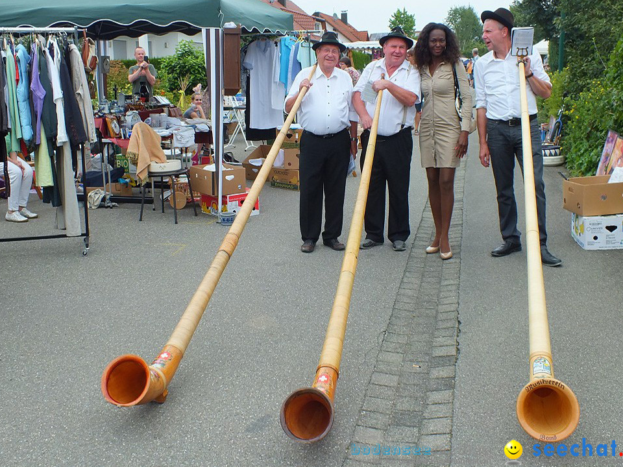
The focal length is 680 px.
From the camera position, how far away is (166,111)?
37.0 ft

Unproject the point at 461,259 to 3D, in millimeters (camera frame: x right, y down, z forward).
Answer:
(1449, 248, 6629)

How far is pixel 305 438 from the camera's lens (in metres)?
3.24

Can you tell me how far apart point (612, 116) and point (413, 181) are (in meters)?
3.91

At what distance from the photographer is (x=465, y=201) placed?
31.5ft

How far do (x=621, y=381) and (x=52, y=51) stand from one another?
553 cm

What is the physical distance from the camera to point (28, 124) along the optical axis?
20.6ft

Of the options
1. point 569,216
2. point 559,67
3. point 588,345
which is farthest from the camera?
point 559,67

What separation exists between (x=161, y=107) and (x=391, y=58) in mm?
5960

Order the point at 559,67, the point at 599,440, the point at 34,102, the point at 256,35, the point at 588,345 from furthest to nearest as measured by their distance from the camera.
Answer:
the point at 559,67 > the point at 256,35 > the point at 34,102 > the point at 588,345 > the point at 599,440

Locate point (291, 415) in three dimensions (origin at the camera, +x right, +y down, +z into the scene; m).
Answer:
(-0.10, 0.88, 3.30)

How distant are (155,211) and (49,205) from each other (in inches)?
60.9

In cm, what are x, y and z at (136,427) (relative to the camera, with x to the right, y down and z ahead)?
(-91, 101, 353)

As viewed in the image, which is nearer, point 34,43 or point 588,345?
point 588,345

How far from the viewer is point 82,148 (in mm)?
6754

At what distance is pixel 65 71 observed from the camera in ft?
20.9

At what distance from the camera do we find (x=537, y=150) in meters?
6.08

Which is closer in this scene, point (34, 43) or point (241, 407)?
point (241, 407)

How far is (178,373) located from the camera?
13.7ft

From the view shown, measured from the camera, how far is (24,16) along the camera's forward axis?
9536 mm

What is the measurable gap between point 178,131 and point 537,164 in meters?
5.24

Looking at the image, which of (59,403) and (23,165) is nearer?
(59,403)

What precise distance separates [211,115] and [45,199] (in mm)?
2483
